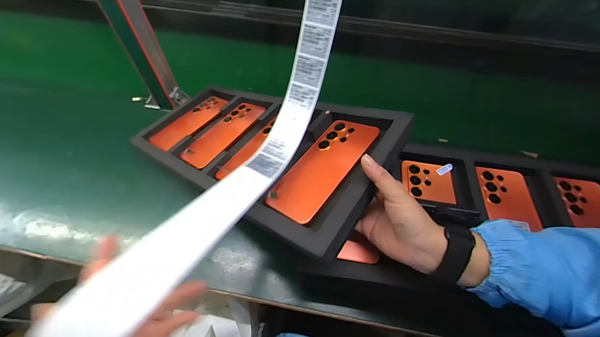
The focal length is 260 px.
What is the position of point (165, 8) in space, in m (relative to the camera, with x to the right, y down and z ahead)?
(-0.460, -0.548, 0.877)

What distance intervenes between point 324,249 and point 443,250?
114 millimetres

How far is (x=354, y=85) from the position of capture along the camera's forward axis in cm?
147.6

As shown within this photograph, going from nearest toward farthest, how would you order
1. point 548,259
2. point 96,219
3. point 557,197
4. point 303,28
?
point 548,259, point 303,28, point 557,197, point 96,219

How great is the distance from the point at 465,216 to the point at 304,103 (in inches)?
9.30

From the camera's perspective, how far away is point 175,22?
90.3 centimetres

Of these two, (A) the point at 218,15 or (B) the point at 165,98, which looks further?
(A) the point at 218,15

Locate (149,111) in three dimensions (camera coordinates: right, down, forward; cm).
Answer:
(-35.3, -13.3, 59.8)

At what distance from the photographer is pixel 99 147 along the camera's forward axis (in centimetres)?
55.1

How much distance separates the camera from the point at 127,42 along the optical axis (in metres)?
0.46

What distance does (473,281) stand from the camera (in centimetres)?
25.1

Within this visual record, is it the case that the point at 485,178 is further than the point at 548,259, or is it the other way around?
the point at 485,178

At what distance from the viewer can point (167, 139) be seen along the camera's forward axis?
51.2cm

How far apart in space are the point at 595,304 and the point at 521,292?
5.6 cm

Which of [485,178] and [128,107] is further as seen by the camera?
[128,107]

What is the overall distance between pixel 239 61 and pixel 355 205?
896 mm

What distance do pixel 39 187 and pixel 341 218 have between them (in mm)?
600

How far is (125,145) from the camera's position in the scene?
0.55 m

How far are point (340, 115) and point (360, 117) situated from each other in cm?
3.4

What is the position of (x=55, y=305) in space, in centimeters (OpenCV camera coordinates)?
(-15.9, 8.9, 16.6)

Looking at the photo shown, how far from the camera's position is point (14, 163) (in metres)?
0.53

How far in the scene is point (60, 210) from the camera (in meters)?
0.47

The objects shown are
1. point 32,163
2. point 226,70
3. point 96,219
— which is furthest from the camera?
point 226,70
